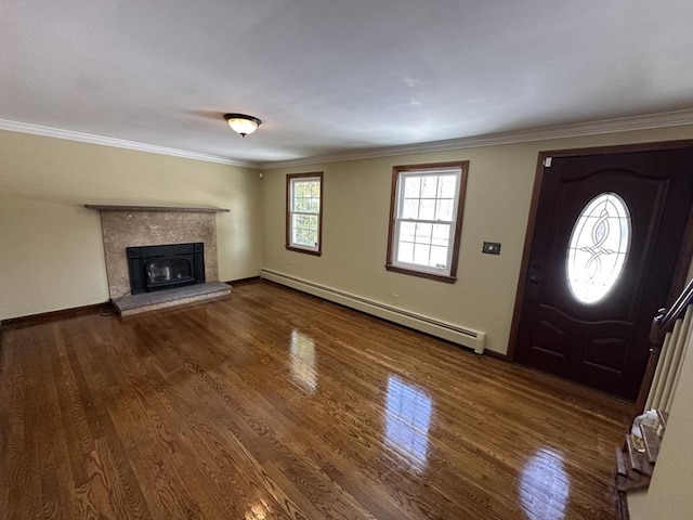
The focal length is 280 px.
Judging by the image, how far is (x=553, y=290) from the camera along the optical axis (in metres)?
2.73

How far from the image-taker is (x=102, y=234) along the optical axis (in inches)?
154

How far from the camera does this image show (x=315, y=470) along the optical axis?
1696 mm

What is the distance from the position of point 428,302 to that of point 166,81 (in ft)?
11.0

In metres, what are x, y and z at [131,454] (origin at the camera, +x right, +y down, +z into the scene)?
(-1.33, 1.21, 1.75)

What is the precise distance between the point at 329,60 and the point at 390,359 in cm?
269

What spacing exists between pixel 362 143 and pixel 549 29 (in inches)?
97.3

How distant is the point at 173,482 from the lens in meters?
1.59

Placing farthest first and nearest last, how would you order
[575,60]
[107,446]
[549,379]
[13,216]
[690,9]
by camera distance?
[13,216]
[549,379]
[107,446]
[575,60]
[690,9]

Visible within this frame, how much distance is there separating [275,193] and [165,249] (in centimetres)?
213

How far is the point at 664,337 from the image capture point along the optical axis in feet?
5.34

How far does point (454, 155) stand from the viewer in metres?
3.26

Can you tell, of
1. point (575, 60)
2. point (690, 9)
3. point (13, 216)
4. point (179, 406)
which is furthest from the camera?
point (13, 216)

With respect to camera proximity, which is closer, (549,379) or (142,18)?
(142,18)

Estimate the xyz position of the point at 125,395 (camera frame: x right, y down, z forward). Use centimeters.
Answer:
(-178, 109, 227)

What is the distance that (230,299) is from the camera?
4699 millimetres

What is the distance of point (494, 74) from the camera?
1.69 metres

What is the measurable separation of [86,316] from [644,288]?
20.1 feet

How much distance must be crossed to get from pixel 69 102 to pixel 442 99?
3.12 meters

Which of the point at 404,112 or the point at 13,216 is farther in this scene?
the point at 13,216

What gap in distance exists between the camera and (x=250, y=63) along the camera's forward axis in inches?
66.6

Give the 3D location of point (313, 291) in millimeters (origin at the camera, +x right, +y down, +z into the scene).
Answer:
(-585, 566, 4988)

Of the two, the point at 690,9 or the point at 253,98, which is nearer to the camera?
the point at 690,9
